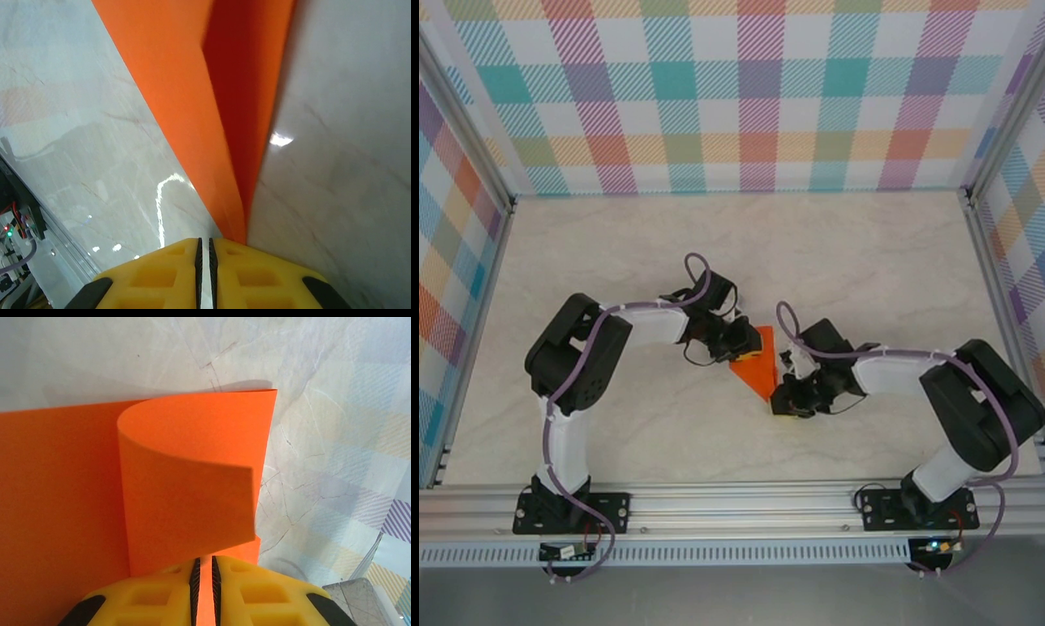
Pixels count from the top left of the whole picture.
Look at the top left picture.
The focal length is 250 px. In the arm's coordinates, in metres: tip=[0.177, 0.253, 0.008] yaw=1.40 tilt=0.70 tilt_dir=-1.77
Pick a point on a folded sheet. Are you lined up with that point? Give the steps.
Folded sheet: pixel (186, 96)
Going straight down, the gripper lands at: (211, 246)
Error right in the picture: about -0.008 m
Error up in the picture: about 0.056 m
Picture right, in the arm's axes = (cos(yaw), sin(yaw)) = (cos(1.40), sin(1.40)) = (0.170, 0.985)
Picture up, in the arm's axes = (-sin(yaw), cos(yaw)) = (-0.985, 0.170)
Move = error right * picture right + error up * picture up = -0.008 * (0.170, 0.985) + 0.056 * (-0.985, 0.170) = (-0.057, 0.002) m
Goal = tip + move = (0.177, 0.253) + (-0.057, 0.002) = (0.120, 0.255) m
Distance to move = sqrt((-0.057)^2 + 0.002^2) = 0.057 m
Lined up (within 0.02 m)? 0.057 >= 0.02, so no
